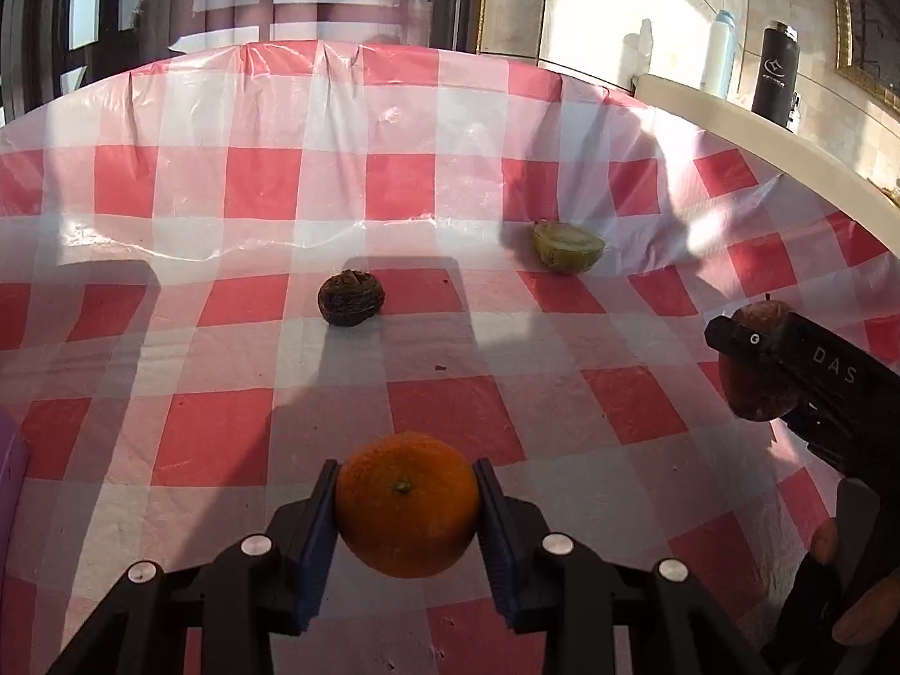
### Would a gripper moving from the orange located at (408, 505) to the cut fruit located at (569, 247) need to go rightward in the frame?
Yes.

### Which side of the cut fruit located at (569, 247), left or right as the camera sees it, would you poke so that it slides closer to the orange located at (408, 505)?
Right.

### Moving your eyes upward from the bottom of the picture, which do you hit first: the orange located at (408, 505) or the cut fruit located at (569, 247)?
The orange.

